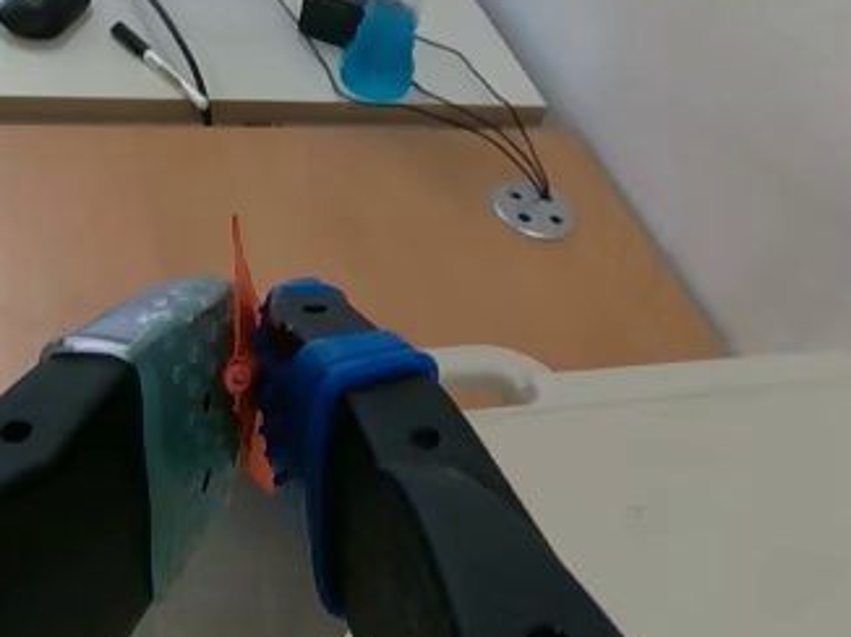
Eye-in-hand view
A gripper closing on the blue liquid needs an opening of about 5.7 cm.
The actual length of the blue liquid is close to 8.9 cm.
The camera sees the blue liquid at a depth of 93.7 cm.
